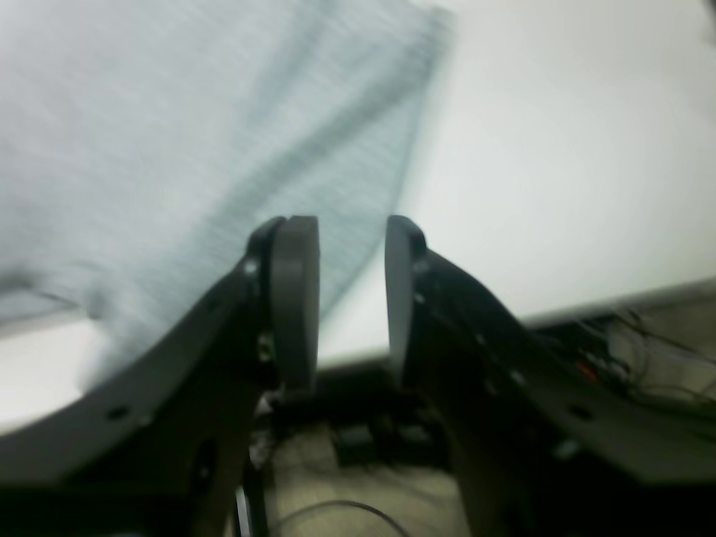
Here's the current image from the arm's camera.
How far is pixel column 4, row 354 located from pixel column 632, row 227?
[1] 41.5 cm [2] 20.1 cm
1
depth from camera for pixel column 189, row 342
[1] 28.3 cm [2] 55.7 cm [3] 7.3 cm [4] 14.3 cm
3
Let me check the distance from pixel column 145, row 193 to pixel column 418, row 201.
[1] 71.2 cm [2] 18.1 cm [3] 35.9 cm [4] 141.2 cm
2
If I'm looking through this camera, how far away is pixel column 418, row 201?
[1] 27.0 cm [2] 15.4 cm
1
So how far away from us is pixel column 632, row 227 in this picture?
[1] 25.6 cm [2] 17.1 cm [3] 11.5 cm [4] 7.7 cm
1
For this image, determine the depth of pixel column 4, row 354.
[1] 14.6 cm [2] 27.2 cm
2
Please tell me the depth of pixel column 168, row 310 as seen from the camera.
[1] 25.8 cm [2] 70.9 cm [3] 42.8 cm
1
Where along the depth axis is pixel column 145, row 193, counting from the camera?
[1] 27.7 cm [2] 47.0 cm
1
